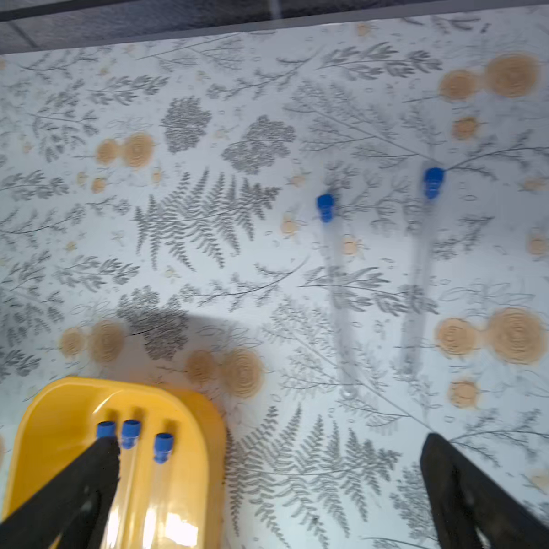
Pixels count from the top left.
Prompt: Camera-to-blue cap near (165, 439) range, in centimetres?
Response: The blue cap near (165, 439) appears at a camera distance of 26.2 centimeters.

Prompt: how much left or right till im lined up with the yellow tray near (76, 403)
(in centimetres)
Response: The lateral offset of the yellow tray near (76, 403) from the gripper fingertips is 16.9 centimeters left.

Prompt: Give the along-axis distance from the fingertip plane to the yellow tray near (76, 403). (in centimetres)
Response: To be level with the yellow tray near (76, 403), the gripper must still advance 13.2 centimeters.

Prompt: From the jaws, how far left or right is the blue cap near (165, 439), in centimetres?
Response: To line the gripper up with the blue cap near (165, 439), it needs to move 8.7 centimeters left.

